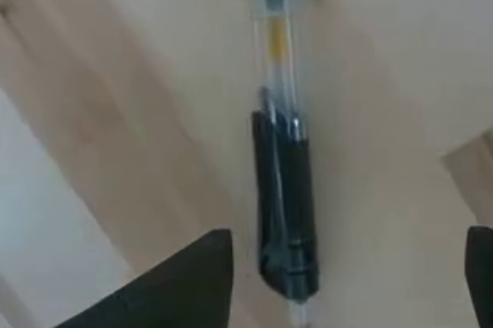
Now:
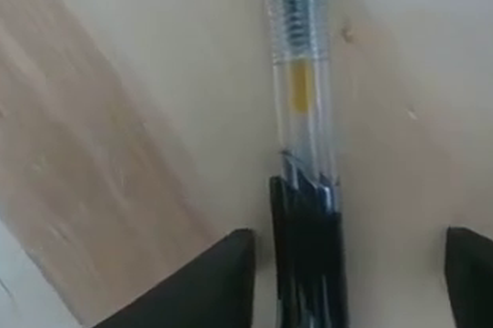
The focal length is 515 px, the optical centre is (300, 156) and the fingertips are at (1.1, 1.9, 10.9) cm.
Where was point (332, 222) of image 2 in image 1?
[302, 146]
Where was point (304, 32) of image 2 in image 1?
out of view
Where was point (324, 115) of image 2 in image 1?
[294, 62]
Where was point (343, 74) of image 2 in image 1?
[312, 30]
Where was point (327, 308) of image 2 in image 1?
[297, 217]
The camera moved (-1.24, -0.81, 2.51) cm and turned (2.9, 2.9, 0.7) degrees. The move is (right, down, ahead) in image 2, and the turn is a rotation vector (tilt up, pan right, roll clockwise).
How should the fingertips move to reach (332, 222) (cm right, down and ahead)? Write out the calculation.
In image 1: (302, 146)
Lens distortion: small
With the camera's turn undone = (302, 146) rotated by (-2.9, -2.9, -0.7) degrees = (276, 172)
Shift in x = 276 - 332 = -56 px
Pixels from centre = 276 - 300 = -24 px
Depth = (focal length * move right - pixels from centre * move ahead) / shift = (515 * (-1.24) - (-24) * 2.51) / (-56) = (-638.6 - (-60.24)) / (-56) = -578.36 / (-56) = 10.3 cm
Right of the camera = (x - centre x) * depth / focal length = (332 - 300) * 10.3 / 515 = 0.6 cm
Down from the camera = (y - centre y) * depth / focal length = (222 - 156) * 10.3 / 515 = 1.3 cm
Offset = (right, down, depth) - fingertips = (0.6, 1.3, 10.3) - (1.1, 1.9, 10.9) = (-0.5, -0.6, -0.6) cm
Between the fingers? yes
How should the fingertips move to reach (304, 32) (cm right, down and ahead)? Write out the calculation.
In image 1: out of view, so can't triangulate
Depth by eye ≈ 9.6 cm
Right of the camera = (x - centre x) * depth / focal length = (304 - 300) * 9.6 / 515 = 0.1 cm
Down from the camera = (y - centre y) * depth / focal length = (32 - 156) * 9.6 / 515 = -2.3 cm
Offset = (right, down, depth) - fingertips = (0.1, -2.3, 9.6) - (1.1, 1.9, 10.9) = (-1.0, -4.2, -1.3) cm
Between the fingers? no
